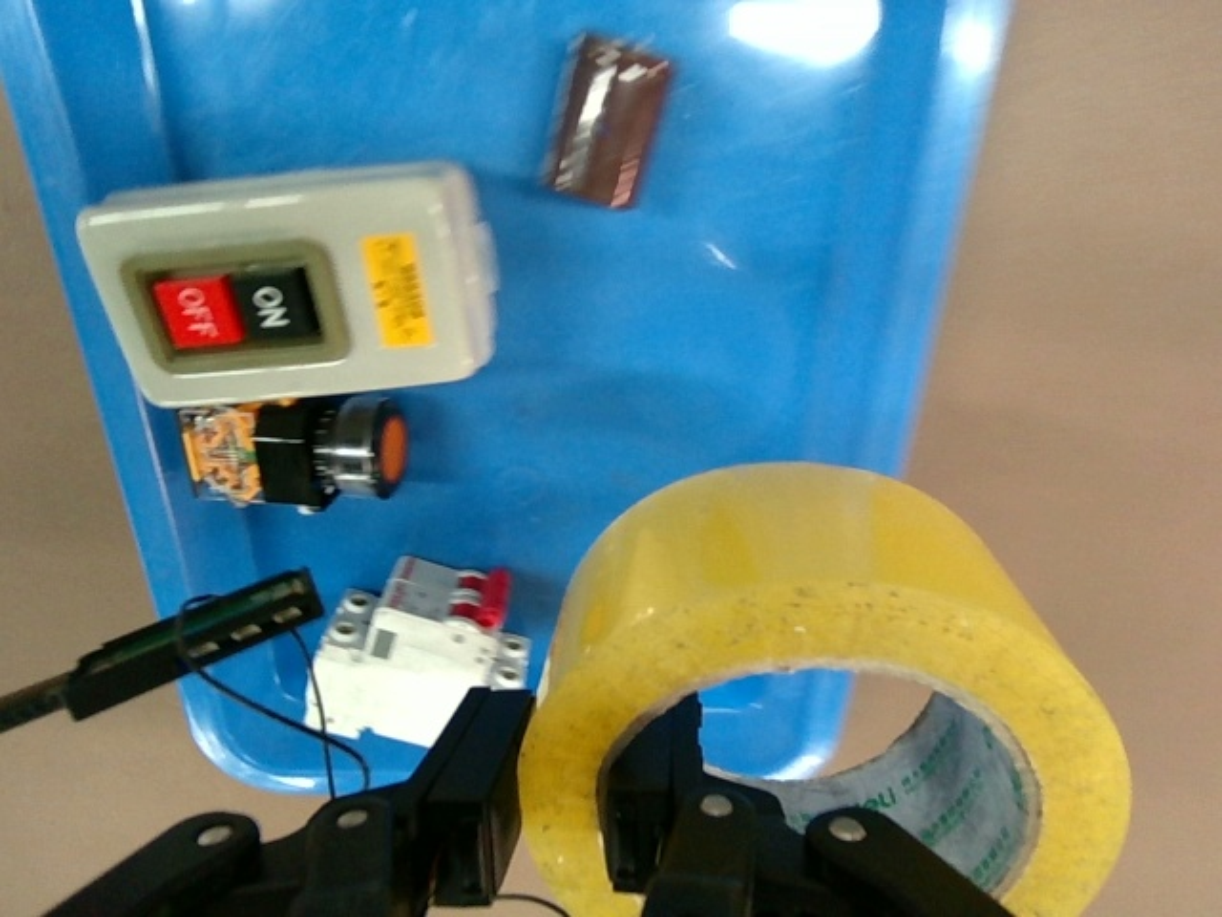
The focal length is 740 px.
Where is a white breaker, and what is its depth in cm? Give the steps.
Location: (411, 652)
Edge pixels: (324, 639), (526, 669)
Apparent size = √((526 - 324)² + (669 - 639)²) = 204 px
Actual size ≈ 7.7 cm
Depth = focal length · actual size / apparent size = 740 · 7.7 / 204 = 27.9 cm
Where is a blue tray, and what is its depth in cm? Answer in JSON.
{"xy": [802, 287], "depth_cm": 24.3}
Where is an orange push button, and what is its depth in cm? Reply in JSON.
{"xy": [354, 446], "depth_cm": 23.7}
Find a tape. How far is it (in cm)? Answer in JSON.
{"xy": [821, 574], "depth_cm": 11.1}
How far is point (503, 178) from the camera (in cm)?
22.7
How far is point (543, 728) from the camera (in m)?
0.124
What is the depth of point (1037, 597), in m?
0.303
